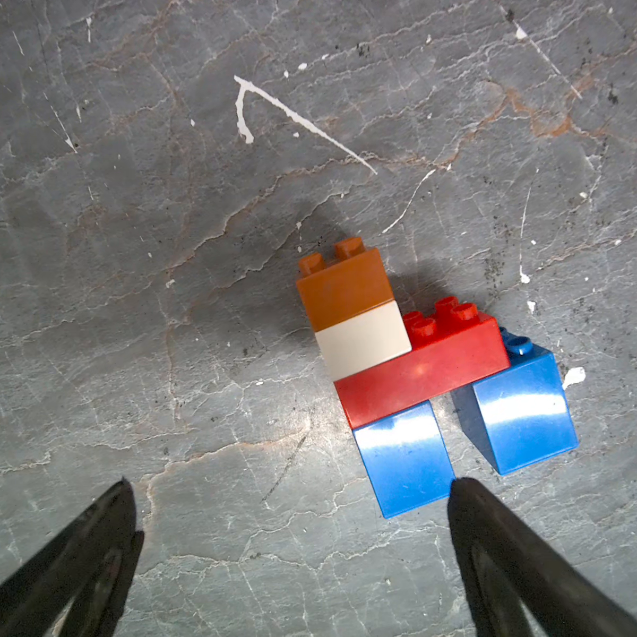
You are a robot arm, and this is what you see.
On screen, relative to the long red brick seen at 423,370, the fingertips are lower.
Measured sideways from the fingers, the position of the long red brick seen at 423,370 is 2 in to the right.
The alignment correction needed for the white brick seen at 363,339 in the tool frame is 1 in to the right and 1 in up.
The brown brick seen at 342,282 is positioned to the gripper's right.
